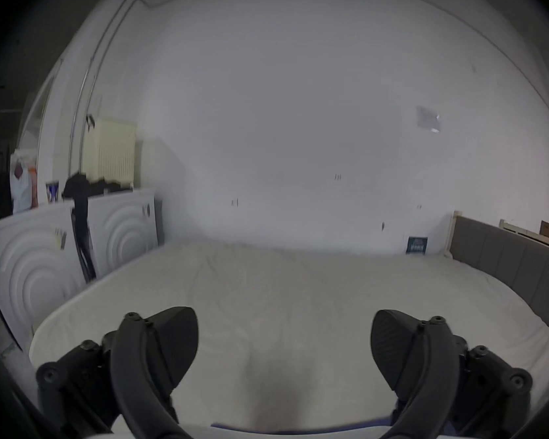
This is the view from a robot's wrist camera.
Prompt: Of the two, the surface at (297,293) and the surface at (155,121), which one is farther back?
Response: the surface at (155,121)

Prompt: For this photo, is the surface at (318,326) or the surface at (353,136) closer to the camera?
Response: the surface at (318,326)

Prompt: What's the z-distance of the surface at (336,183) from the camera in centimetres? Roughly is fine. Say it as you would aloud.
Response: one hundred ten centimetres

